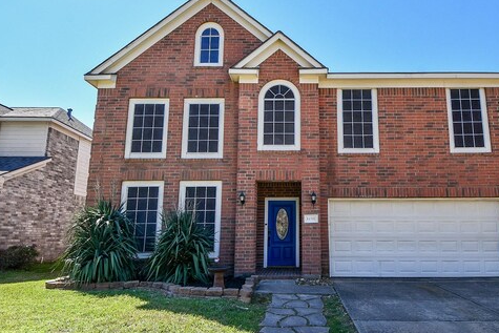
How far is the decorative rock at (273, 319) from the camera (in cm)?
496.9
